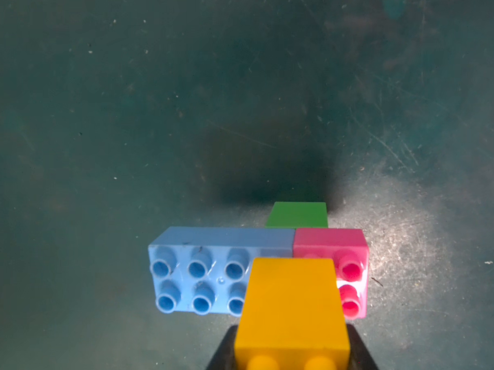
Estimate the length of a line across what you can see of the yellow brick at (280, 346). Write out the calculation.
True span ~ 3.1 cm
Edges: (234, 346), (349, 346)
Span in pixels = 349 - 234 = 115 px
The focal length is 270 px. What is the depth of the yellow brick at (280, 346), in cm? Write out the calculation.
Depth = focal length * true span / span in pixels = 270 * 3.1 / 115 = 7.3 cm
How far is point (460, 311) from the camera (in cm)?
17.8
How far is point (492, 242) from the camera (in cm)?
16.6
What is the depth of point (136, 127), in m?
0.174
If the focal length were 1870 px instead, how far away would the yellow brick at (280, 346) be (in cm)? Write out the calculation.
Depth = focal length * true span / span in pixels = 1870 * 3.1 / 115 = 50.4 cm
